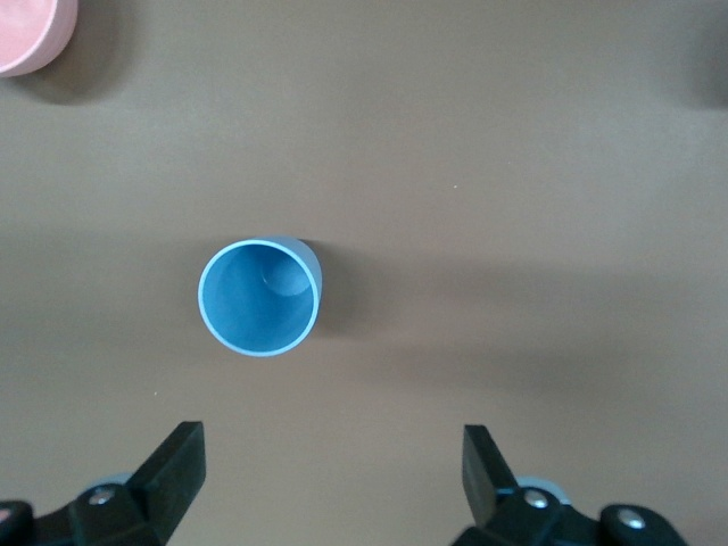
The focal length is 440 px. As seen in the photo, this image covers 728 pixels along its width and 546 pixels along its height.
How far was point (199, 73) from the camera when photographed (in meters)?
0.36

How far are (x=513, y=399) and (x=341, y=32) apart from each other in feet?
1.17

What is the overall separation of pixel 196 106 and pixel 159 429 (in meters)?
0.30

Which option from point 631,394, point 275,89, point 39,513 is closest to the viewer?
point 275,89

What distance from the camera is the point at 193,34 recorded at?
35.0cm

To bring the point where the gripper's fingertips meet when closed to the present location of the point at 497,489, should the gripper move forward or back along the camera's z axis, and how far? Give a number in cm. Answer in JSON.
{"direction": "back", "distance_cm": 5.1}

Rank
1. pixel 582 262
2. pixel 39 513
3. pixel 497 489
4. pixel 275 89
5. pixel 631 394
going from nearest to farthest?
pixel 497 489 < pixel 275 89 < pixel 582 262 < pixel 631 394 < pixel 39 513

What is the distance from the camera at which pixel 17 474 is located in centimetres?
43.7

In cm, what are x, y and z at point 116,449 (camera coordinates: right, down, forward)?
(-24.7, 17.3, 43.1)

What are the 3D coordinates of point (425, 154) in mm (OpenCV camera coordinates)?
(49, -101, 368)

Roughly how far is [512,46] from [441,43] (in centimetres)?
5.7

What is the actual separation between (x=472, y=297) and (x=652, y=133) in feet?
0.66

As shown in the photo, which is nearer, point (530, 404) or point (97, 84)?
point (97, 84)

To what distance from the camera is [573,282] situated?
1.281ft

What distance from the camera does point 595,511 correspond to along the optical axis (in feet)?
1.45

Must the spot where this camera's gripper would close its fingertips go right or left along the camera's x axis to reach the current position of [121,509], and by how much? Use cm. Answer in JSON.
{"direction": "left", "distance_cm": 4.6}

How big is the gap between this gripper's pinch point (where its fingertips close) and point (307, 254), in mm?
183

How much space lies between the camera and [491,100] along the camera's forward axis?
1.177 ft

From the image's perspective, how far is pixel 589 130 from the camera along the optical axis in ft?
1.19

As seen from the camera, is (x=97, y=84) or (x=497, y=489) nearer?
(x=497, y=489)

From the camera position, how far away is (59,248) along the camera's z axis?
388 millimetres

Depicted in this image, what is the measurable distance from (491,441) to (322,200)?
27.9 cm

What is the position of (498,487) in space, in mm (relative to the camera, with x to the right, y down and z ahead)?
(34, 55, 113)

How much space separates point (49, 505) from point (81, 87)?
0.41 meters

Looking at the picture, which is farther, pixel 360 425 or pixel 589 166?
pixel 360 425

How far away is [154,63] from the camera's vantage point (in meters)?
0.35

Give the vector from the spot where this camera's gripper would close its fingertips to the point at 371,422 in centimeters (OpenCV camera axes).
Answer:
(1.5, 8.2, 25.8)
